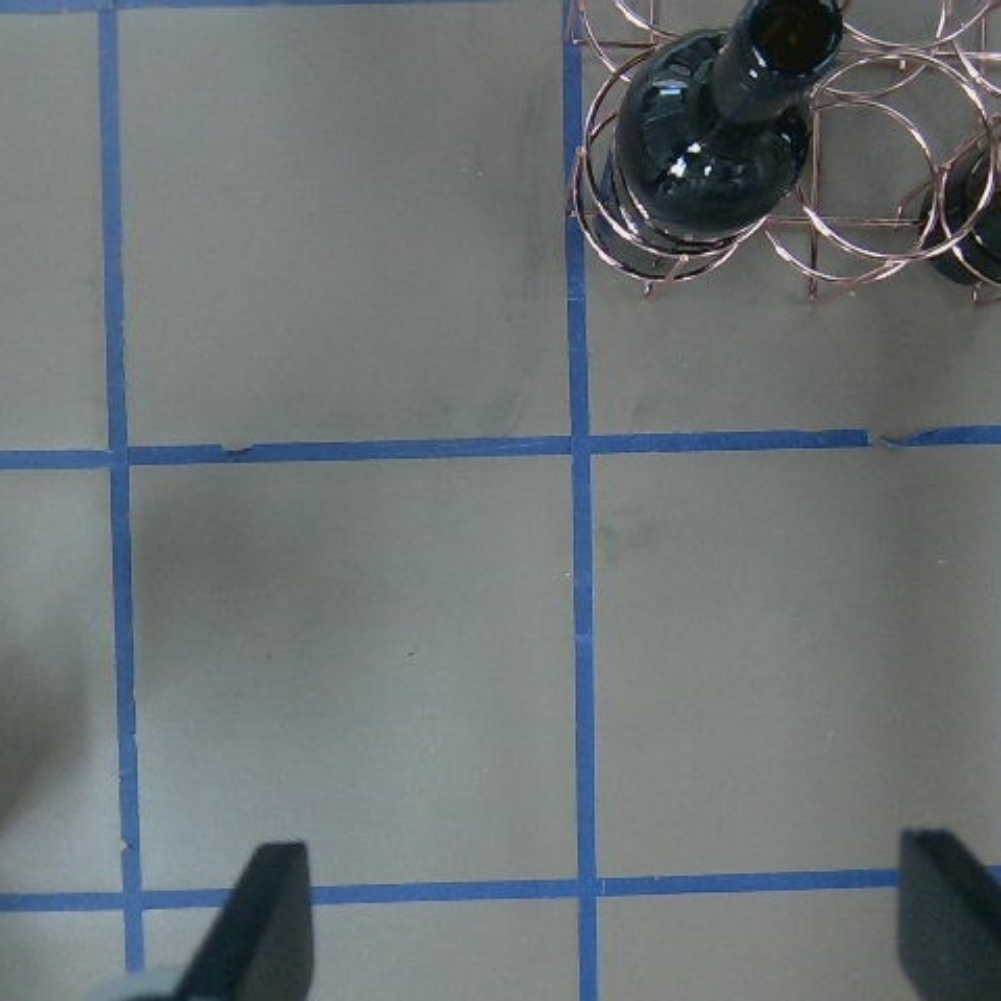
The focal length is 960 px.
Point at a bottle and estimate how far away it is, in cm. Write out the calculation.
Pixel: (710, 147)
Edges: (629, 90), (807, 143)
Span in pixels = sqrt((807 - 629)**2 + (143 - 90)**2) = 186 px
True span ~ 6.7 cm
Depth = focal length * true span / span in pixels = 960 * 6.7 / 186 = 34.6 cm
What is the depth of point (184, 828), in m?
0.52
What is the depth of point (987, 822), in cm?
52.4
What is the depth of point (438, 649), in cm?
51.6
